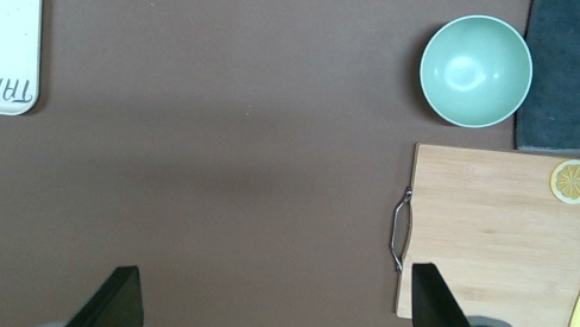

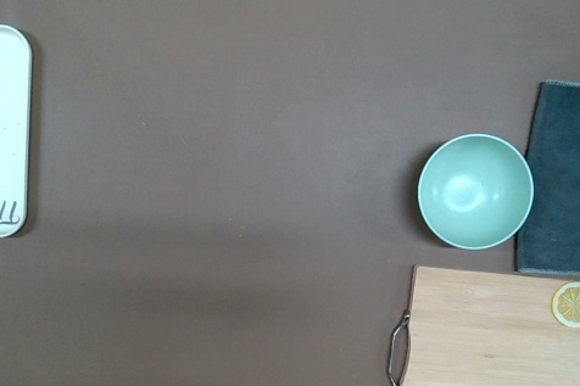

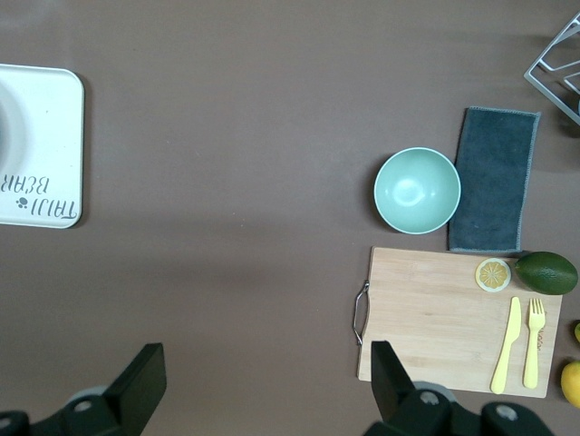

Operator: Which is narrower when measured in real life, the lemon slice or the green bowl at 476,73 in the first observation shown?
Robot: the lemon slice
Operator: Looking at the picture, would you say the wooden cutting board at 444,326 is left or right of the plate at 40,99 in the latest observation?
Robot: right
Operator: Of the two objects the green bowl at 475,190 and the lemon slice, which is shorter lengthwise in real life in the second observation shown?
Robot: the lemon slice
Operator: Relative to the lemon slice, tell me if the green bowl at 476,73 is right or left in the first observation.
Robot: left
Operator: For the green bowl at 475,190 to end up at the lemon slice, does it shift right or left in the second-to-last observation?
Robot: right
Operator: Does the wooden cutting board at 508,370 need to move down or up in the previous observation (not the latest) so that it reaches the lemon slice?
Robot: up
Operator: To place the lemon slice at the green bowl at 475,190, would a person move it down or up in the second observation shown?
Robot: up
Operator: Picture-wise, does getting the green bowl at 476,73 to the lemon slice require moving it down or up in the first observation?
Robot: down
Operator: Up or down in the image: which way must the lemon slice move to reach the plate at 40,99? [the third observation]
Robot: up
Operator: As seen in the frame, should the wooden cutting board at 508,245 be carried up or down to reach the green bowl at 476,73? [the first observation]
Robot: up
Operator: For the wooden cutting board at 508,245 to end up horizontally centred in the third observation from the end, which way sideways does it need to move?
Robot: left
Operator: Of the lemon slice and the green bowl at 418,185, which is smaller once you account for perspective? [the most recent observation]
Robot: the lemon slice
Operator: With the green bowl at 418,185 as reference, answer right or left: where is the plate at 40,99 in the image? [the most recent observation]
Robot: left
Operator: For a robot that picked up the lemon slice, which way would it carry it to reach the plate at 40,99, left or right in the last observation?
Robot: left
